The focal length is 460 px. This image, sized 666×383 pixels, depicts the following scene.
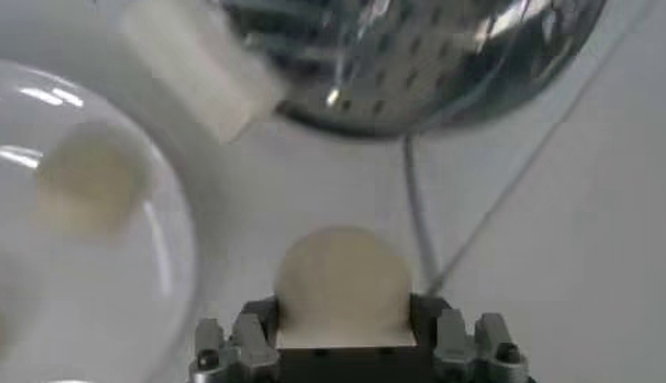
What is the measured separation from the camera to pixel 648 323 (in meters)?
0.630

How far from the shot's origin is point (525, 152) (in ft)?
1.825

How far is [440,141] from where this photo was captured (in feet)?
1.690

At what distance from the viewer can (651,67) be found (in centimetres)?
61.2

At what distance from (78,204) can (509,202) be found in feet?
1.487

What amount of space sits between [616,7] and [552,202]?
26.8 centimetres

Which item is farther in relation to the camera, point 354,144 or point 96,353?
point 354,144

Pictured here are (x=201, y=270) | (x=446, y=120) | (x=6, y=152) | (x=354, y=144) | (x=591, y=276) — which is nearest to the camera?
(x=446, y=120)

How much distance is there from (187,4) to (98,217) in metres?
0.231

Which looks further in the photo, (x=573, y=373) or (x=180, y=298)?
(x=573, y=373)

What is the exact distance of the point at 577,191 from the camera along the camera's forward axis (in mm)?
574

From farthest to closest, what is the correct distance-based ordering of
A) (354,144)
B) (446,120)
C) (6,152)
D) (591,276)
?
(591,276), (354,144), (6,152), (446,120)

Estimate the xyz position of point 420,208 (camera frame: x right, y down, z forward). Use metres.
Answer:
(0.097, 0.019, 0.511)

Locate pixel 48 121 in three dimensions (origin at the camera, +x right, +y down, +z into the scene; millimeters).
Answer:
(-229, -56, 369)

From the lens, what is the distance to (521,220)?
54.7cm

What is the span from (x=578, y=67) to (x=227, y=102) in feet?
1.645

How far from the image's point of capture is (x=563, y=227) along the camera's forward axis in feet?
1.861

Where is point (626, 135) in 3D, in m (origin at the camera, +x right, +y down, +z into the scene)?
(0.386, -0.073, 0.601)

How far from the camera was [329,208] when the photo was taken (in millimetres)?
475

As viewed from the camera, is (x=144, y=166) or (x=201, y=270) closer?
(x=144, y=166)

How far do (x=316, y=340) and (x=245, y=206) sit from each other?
0.243m

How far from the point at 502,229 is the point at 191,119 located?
36.8cm

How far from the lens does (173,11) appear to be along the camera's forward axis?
0.228m
